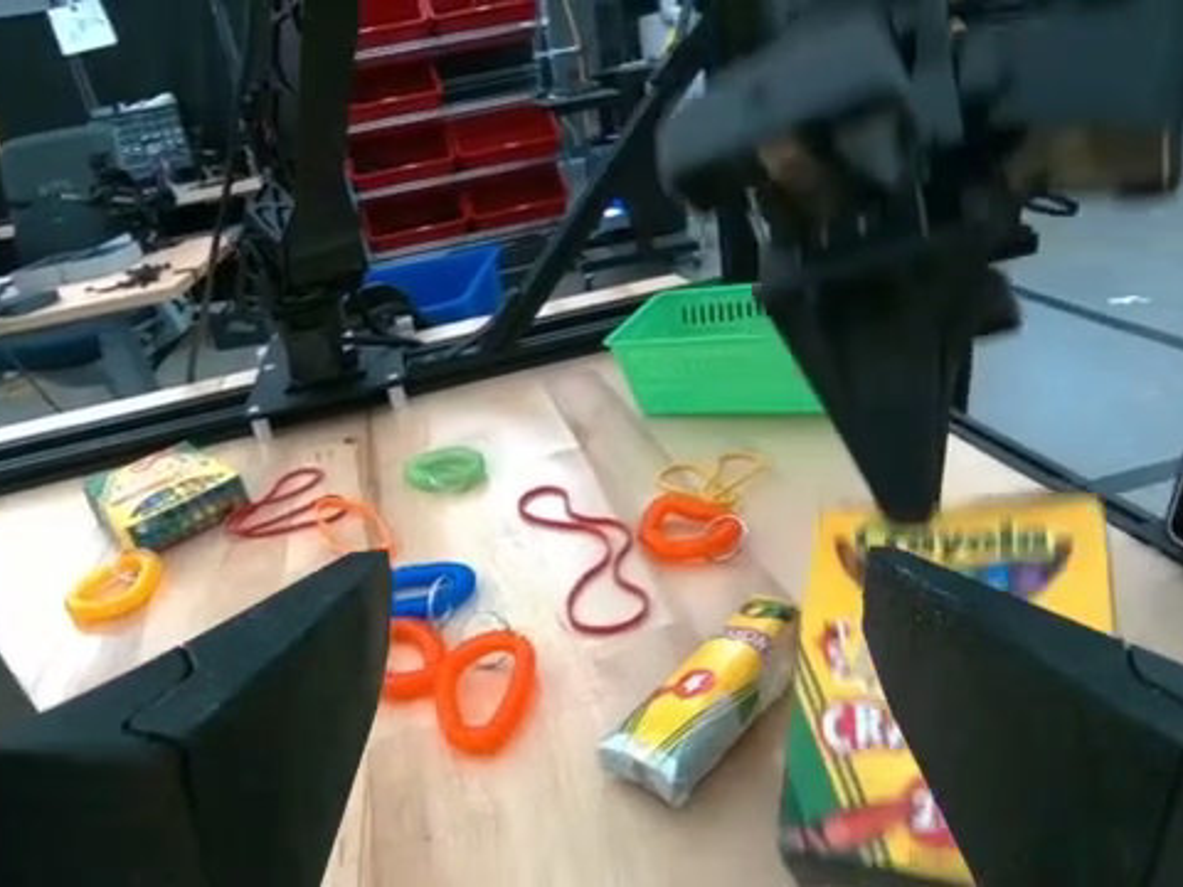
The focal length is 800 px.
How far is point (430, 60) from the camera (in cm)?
369.5
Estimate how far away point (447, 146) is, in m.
3.628
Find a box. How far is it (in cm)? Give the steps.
Position in the image: (156, 501)
Endpoints: (101, 522), (235, 473)
Size in the image = sqrt((235 - 101)^2 + (522 - 473)^2) = 143 px
True size: about 8.3 cm
Distance = focal length * true size / size in the image = 800 * 8.3 / 143 = 46.4 cm
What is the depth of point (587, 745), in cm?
29.2
